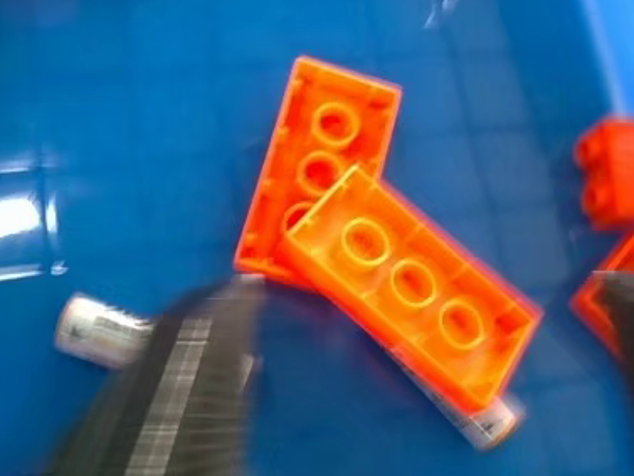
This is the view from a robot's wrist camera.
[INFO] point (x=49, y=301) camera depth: 15.8 centimeters.
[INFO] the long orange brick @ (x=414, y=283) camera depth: 15.3 centimeters.
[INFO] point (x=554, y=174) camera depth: 19.3 centimeters.
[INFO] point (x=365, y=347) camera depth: 17.0 centimeters.
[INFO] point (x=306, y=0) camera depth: 19.6 centimeters.
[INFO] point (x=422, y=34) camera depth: 20.0 centimeters.
